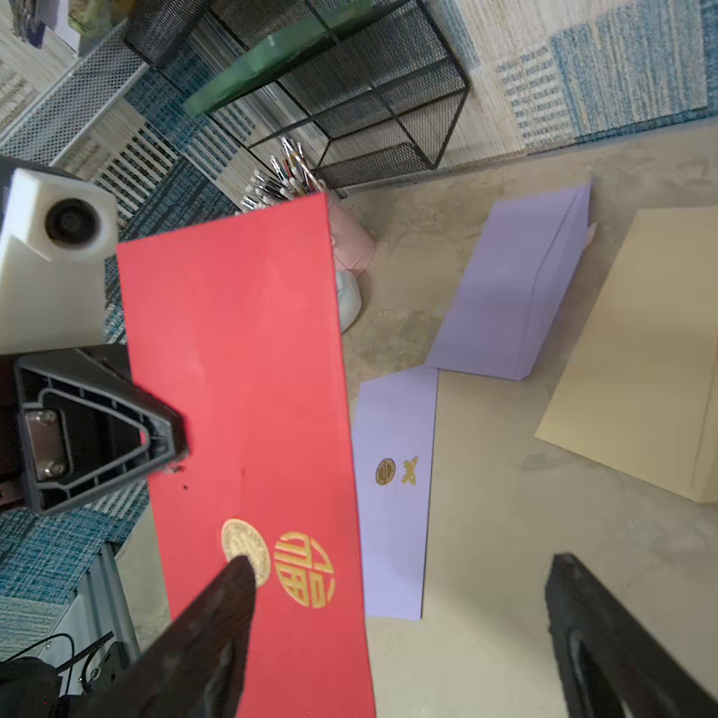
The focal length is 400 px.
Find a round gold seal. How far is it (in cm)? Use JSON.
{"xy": [245, 542], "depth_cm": 16.0}
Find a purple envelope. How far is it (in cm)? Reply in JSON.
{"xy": [392, 427], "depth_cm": 42.1}
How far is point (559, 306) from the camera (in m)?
0.372
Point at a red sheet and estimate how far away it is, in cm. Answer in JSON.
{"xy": [229, 285], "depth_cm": 15.4}
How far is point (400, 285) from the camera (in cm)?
54.4
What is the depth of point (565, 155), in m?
0.473
